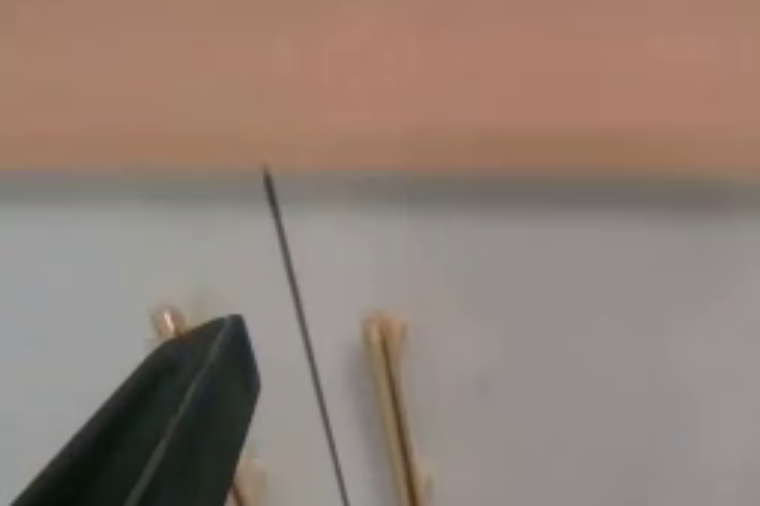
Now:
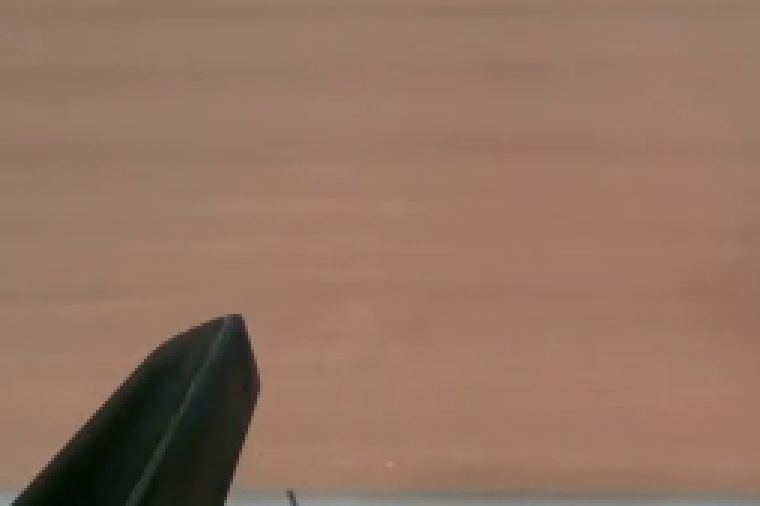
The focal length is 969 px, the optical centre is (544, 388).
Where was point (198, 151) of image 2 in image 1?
out of view
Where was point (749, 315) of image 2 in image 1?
out of view
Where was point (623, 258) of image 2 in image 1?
out of view
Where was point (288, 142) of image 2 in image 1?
out of view
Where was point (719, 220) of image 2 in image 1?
out of view
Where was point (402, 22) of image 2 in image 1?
out of view
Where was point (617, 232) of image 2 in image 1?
out of view
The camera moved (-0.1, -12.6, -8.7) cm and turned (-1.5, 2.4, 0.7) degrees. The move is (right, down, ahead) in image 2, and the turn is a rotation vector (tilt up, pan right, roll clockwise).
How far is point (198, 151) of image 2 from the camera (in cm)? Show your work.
In image 1: out of view, so can't triangulate
Depth by eye ≈ 58.7 cm
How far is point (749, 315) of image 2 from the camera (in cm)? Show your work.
In image 1: out of view, so can't triangulate
Depth by eye ≈ 47.0 cm
